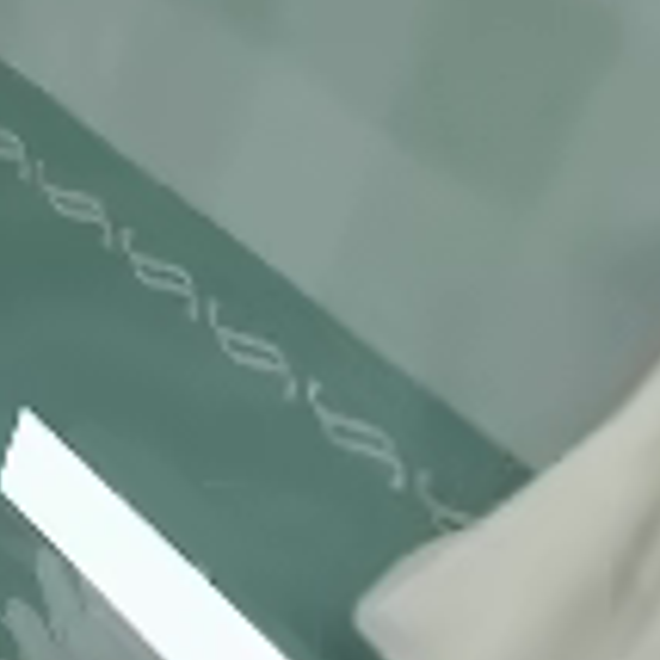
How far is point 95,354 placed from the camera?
14.03 inches

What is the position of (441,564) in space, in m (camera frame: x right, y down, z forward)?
(0.022, 0.047, 0.284)

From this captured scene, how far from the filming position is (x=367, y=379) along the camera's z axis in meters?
0.301

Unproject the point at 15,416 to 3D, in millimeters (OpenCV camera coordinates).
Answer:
(-85, 23, 378)

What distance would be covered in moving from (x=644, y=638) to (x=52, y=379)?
0.573 ft

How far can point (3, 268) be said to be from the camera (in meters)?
0.379

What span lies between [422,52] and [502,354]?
6.3 centimetres

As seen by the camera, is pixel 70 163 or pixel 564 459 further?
pixel 70 163

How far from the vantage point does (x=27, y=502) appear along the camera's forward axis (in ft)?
1.233

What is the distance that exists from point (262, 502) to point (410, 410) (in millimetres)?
48

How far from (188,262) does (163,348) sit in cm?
2.2

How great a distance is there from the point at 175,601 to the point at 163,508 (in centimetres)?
2.3

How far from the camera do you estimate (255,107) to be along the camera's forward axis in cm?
31.9

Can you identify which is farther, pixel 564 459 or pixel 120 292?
pixel 120 292

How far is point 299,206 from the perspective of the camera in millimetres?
311

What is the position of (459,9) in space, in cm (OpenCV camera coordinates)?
(2.5, -6.2, 28.3)

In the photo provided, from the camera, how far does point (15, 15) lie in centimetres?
37.2

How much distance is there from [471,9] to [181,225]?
0.295 ft

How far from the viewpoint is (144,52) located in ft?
1.120

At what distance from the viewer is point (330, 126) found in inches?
12.01
